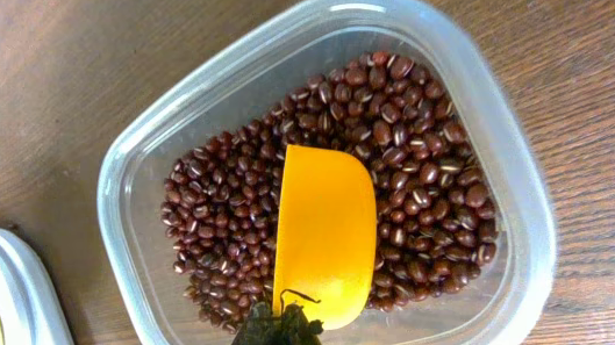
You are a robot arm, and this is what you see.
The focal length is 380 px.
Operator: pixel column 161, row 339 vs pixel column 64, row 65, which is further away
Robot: Pixel column 64, row 65.
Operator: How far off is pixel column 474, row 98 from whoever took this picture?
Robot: Roughly 9 centimetres.
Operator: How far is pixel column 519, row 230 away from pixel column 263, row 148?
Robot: Roughly 10 centimetres.
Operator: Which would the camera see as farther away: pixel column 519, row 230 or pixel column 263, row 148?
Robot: Pixel column 263, row 148.
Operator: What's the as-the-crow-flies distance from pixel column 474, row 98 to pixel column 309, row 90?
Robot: Roughly 7 centimetres.
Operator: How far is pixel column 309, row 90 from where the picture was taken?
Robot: Roughly 15 centimetres.
